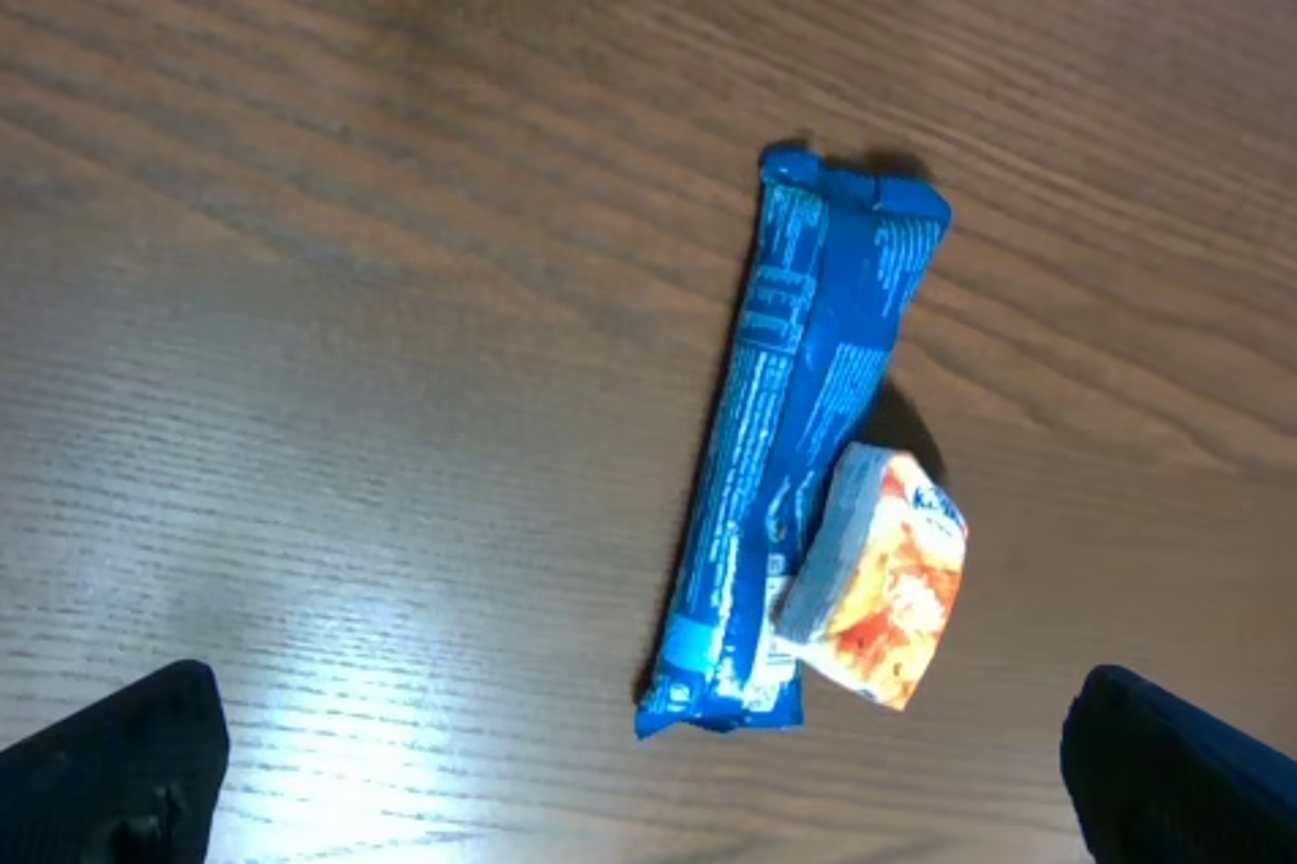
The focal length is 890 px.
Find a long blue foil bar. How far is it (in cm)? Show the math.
Location: (854, 224)
Endpoints: (733, 730), (860, 171)
Size in the image = √((860 − 733)² + (730 − 171)²) = 573 px
Physical size ≈ 18.7 cm
Depth = focal length × physical size ÷ size in the image = 890 × 18.7 ÷ 573 = 29.0 cm
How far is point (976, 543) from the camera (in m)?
0.34
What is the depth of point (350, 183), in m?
0.25
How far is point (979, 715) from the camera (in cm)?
36.0
